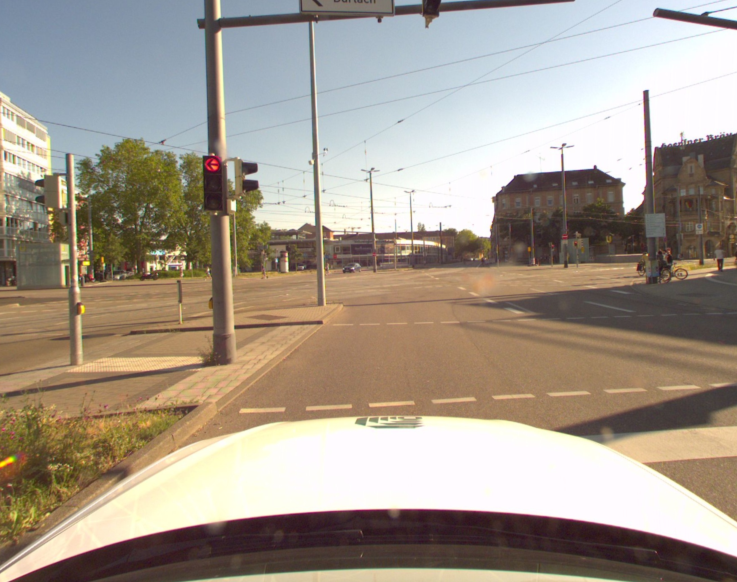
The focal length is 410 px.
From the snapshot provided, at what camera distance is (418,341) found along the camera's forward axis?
8.04 metres

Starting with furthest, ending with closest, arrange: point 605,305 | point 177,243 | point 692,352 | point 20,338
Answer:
point 177,243, point 605,305, point 20,338, point 692,352

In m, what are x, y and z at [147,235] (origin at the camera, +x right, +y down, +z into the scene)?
(-30.89, -7.85, 58.43)

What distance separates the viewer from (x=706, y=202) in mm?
75171

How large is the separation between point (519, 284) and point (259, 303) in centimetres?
1457

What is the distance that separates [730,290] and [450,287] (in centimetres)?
1190

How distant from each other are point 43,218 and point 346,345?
235ft

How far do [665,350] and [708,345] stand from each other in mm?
1078

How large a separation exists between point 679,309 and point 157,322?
1542cm

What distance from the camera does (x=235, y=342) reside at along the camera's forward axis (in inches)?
260

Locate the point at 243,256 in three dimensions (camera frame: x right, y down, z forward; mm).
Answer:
(-22461, -6319, 74873)

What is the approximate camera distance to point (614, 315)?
36.8 ft

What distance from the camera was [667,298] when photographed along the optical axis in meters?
15.5

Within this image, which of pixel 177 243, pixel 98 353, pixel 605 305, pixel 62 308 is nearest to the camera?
pixel 98 353

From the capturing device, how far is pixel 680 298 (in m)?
15.1

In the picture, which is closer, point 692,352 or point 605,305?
point 692,352

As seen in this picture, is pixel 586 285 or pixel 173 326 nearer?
pixel 173 326

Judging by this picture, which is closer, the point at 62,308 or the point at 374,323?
the point at 374,323

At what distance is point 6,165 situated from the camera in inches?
2035

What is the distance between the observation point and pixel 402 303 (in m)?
15.4

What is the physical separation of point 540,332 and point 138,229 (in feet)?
235

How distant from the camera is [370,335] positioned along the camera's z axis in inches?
347

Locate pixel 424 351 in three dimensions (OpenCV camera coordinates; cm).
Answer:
(100, 103, 721)
